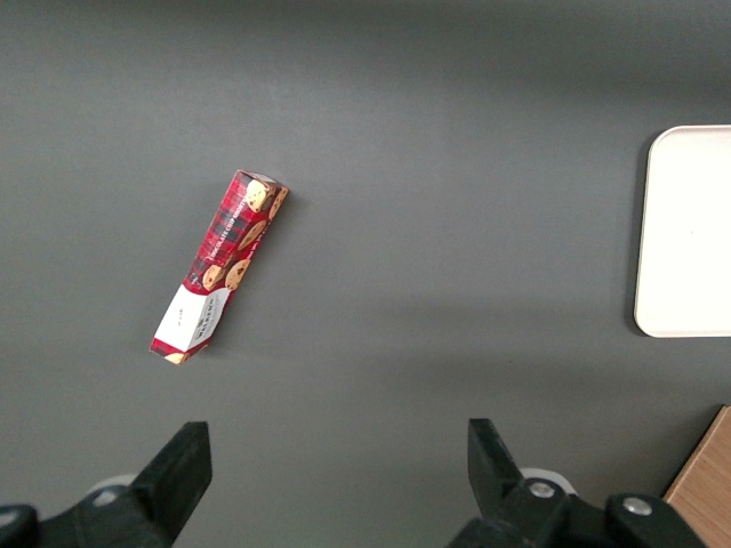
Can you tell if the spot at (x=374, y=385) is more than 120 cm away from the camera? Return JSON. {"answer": false}
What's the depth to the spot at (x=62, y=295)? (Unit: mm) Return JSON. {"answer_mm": 555}
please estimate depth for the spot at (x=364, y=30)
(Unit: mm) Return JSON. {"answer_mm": 510}
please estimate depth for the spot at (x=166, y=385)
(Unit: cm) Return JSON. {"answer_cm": 58.3}
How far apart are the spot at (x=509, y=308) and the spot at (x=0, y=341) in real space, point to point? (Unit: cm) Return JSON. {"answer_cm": 59.7}
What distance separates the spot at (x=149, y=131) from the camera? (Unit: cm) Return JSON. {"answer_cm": 52.5}
